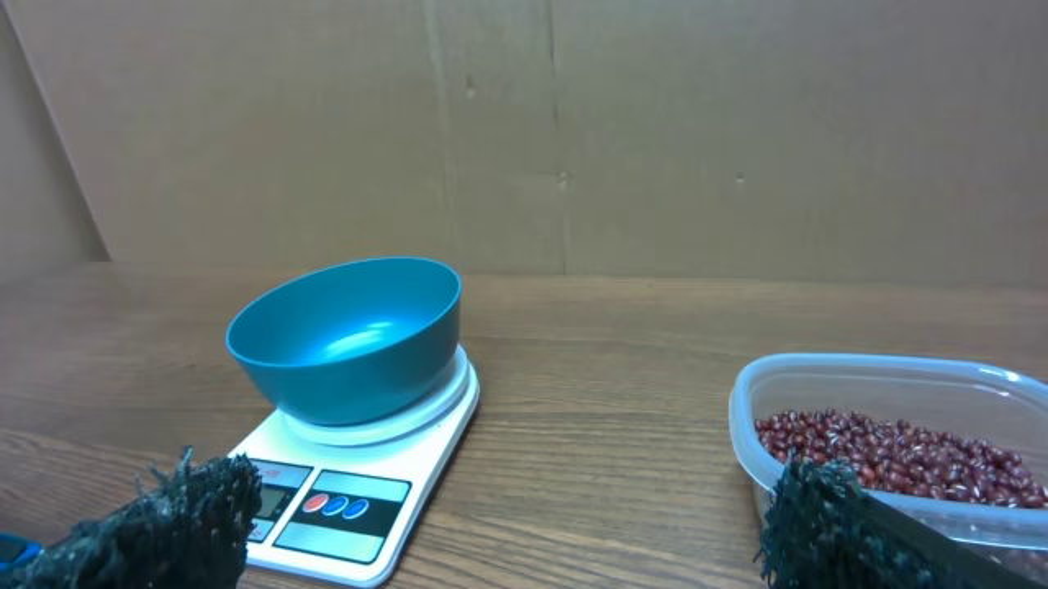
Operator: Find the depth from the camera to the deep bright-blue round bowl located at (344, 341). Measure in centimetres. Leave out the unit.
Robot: 45.4
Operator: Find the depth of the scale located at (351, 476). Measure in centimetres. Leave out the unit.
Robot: 34.0
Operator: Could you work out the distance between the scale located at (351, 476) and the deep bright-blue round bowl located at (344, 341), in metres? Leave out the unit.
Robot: 0.144
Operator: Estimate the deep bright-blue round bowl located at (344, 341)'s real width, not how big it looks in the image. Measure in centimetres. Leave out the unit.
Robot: 13.7
